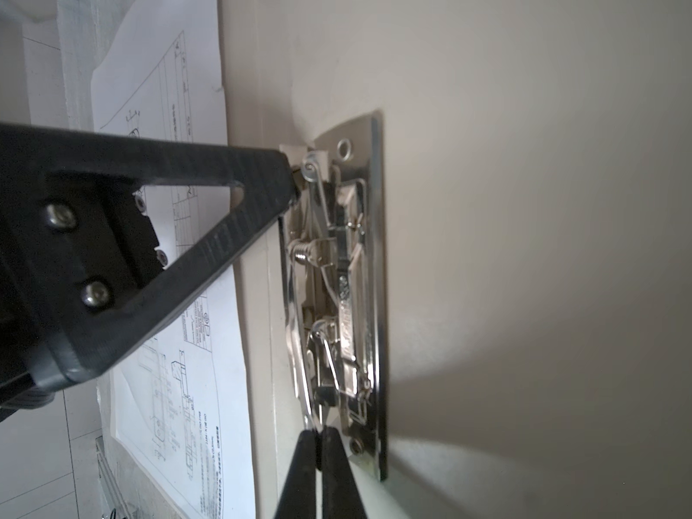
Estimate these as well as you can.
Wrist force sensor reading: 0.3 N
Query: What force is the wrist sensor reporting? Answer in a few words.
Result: 0.3 N
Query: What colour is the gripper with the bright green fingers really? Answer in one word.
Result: Black
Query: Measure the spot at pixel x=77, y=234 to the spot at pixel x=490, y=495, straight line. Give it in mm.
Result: Roughly 132 millimetres
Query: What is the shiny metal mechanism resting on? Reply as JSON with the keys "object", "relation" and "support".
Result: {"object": "shiny metal mechanism", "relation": "on", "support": "beige surface"}
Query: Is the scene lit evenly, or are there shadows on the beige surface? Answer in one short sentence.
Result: The lighting is uneven, with soft shadows falling across the beige surface.
